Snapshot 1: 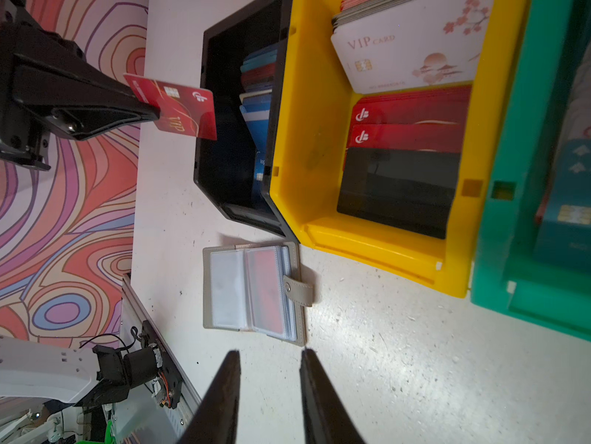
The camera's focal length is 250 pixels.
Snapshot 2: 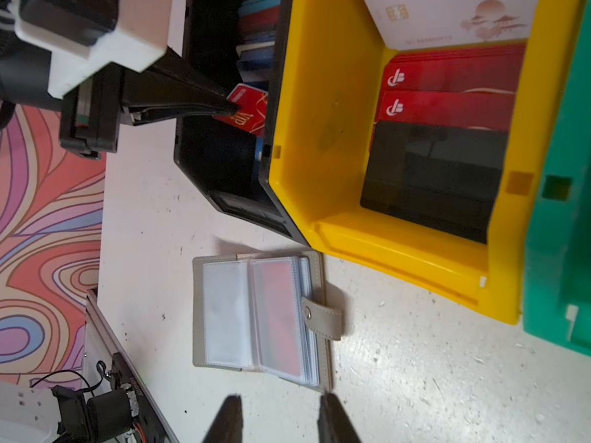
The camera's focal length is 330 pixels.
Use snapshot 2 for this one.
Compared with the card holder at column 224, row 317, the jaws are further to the right in the image.
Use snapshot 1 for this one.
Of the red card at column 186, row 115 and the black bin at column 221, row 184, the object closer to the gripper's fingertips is the red card.
